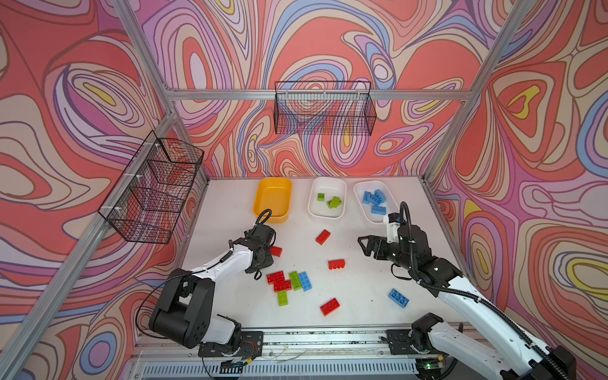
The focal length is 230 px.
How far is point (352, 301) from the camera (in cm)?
83.4
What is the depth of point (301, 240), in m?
1.130
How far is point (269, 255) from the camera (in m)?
0.829
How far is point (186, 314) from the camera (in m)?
0.430
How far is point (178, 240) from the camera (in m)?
1.019
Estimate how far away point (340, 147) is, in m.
1.160
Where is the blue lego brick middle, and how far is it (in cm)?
(377, 210), 108.5 cm
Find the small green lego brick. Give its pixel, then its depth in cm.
(336, 201), 108.9 cm
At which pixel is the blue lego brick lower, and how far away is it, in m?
(376, 199), 1.116 m
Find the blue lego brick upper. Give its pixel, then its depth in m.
(368, 197), 1.114 m
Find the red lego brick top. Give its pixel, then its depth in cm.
(321, 239), 99.0 cm
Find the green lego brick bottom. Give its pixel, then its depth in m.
(282, 295), 0.833 m
